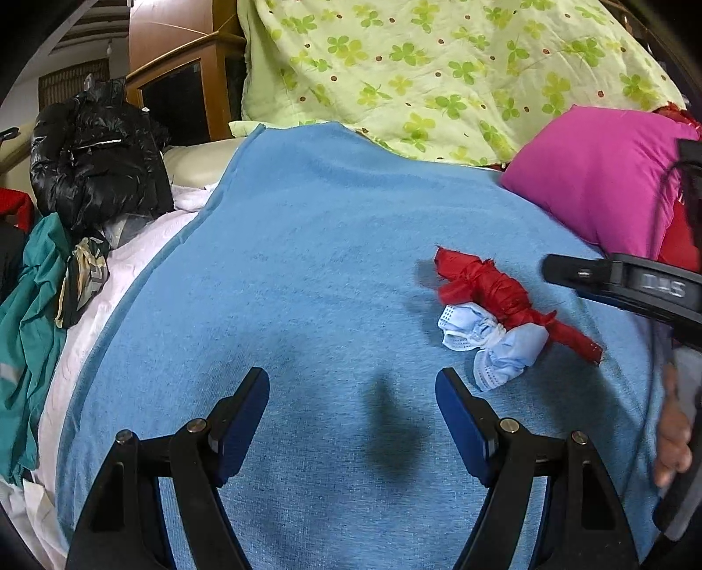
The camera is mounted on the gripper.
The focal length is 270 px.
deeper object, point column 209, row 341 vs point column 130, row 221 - point column 130, row 221
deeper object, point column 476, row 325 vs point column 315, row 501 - point column 476, row 325
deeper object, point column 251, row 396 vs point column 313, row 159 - point column 313, row 159
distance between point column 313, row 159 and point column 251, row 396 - 46.5 centimetres
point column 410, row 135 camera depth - 64.1 centimetres
